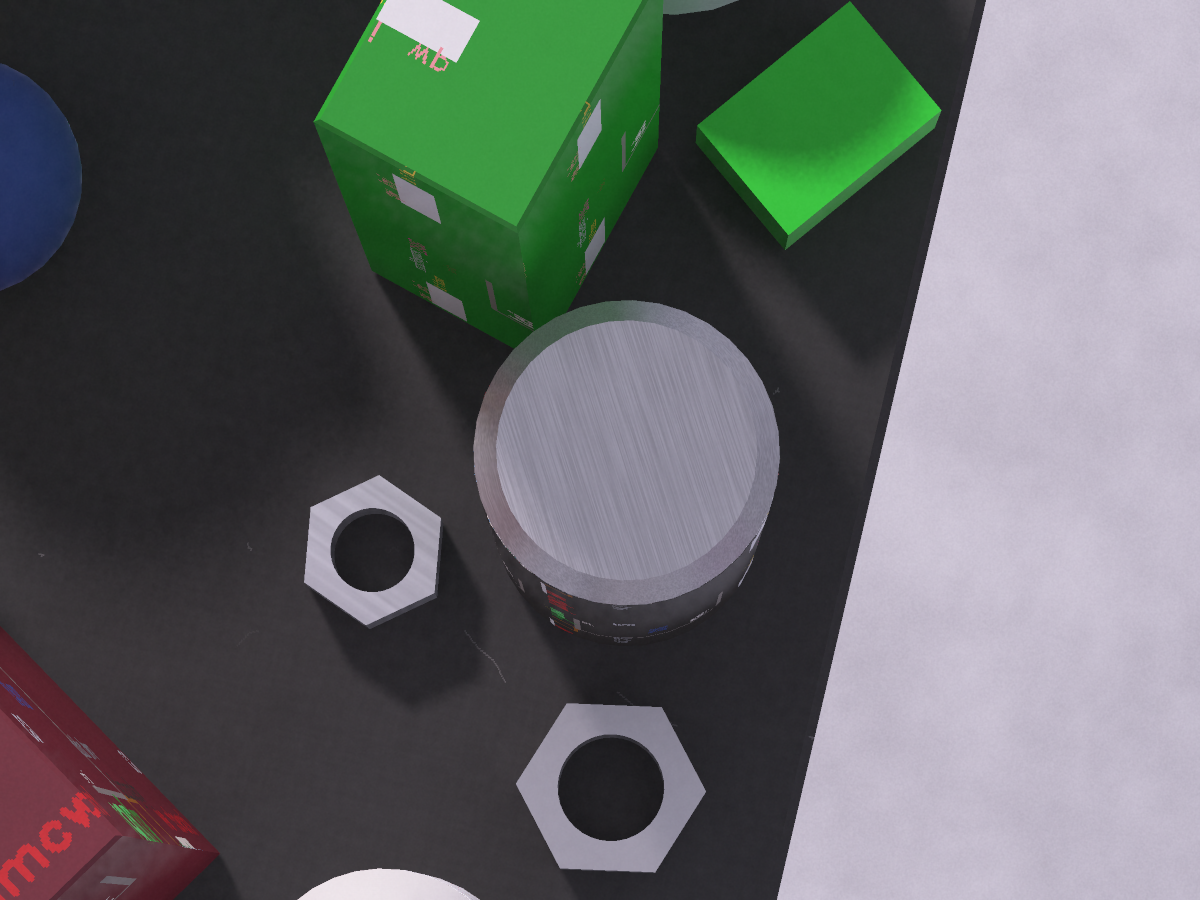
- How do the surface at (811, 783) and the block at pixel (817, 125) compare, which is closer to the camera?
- the block at pixel (817, 125)
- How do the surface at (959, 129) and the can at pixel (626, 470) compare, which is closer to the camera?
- the can at pixel (626, 470)
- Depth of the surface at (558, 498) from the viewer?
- approx. 86.3cm
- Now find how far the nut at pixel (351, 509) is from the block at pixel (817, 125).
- approx. 11.8cm
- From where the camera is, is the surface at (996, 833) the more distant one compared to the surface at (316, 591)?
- yes
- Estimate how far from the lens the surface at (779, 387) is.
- approx. 99.9cm
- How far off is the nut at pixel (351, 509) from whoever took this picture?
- approx. 98.4cm
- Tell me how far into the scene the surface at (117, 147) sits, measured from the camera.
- approx. 100.4cm
